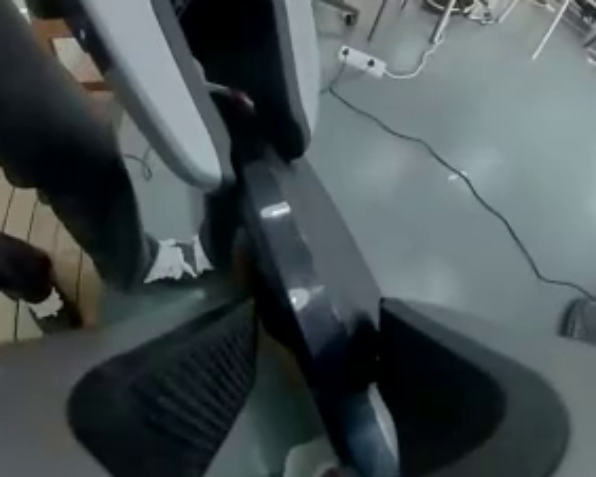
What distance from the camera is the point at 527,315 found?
941 mm

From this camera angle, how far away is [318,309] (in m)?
0.11

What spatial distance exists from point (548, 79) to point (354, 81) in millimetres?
1602

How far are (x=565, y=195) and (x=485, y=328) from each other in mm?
1621

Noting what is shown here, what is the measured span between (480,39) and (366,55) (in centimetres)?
111.9

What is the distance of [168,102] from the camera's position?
85mm

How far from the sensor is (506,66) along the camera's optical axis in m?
1.56

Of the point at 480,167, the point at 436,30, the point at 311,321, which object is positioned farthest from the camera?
the point at 436,30

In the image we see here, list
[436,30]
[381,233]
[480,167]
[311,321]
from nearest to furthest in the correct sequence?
[311,321] → [381,233] → [480,167] → [436,30]

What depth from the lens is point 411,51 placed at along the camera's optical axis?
1.38m

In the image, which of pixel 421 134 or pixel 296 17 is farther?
pixel 421 134

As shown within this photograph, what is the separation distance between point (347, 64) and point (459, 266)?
952 millimetres

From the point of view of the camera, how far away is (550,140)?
1.35 meters

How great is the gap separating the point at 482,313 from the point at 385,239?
38.0 cm

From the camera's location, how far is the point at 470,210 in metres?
1.07

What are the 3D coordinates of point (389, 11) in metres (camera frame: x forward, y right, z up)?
(1.504, 0.546, 1.305)

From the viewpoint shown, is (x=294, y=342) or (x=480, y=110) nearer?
(x=294, y=342)

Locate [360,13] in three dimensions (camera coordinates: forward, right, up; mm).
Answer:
(1417, 338, 1200)

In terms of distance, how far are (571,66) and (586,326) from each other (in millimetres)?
2323

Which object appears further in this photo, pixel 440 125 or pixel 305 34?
pixel 440 125

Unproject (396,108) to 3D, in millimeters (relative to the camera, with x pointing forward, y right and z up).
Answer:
(1198, 408, 520)

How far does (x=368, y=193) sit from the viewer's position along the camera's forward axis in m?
1.02

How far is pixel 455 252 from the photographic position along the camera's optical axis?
3.254 ft
